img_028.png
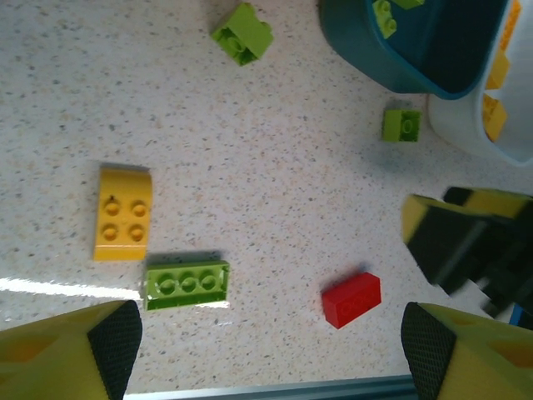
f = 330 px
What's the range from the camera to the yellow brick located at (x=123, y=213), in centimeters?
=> 20.5 centimeters.
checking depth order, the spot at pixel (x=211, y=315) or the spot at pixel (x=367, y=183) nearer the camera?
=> The spot at pixel (x=211, y=315).
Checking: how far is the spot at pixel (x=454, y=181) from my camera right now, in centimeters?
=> 42.0 centimeters.
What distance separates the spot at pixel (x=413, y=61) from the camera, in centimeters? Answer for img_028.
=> 33.4 centimeters.
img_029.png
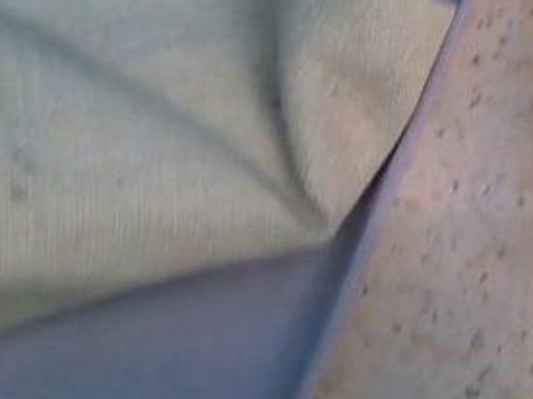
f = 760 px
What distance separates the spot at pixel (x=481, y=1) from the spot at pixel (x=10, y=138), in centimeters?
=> 13.2 centimeters.
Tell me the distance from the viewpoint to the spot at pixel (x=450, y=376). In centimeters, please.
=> 15.6 centimeters.
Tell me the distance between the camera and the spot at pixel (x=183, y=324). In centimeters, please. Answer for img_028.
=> 26.2 centimeters.
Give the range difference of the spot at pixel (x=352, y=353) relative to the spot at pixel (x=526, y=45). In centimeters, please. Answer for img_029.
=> -4.0 centimeters.
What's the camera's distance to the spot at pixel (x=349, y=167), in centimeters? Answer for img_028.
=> 32.2 centimeters.
